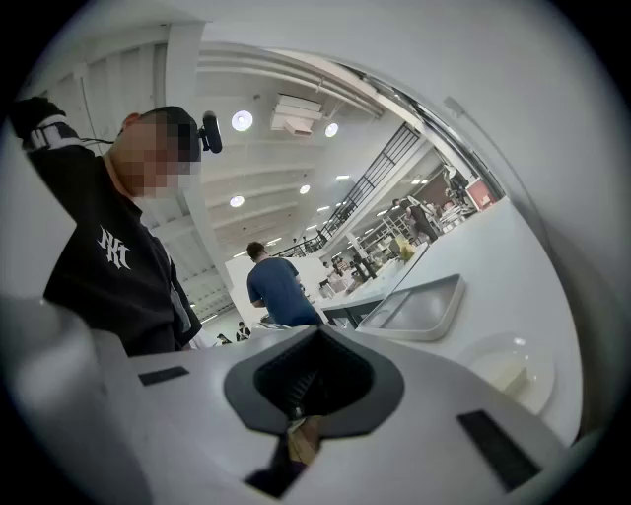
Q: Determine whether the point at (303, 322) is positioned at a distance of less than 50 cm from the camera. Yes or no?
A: no
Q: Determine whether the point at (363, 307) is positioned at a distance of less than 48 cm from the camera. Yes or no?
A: no
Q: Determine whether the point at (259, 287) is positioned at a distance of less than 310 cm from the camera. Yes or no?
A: yes
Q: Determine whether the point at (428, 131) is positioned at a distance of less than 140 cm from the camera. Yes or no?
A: no
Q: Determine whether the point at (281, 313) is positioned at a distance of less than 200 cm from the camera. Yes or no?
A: yes
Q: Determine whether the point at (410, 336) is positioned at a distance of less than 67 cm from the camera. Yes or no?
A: yes
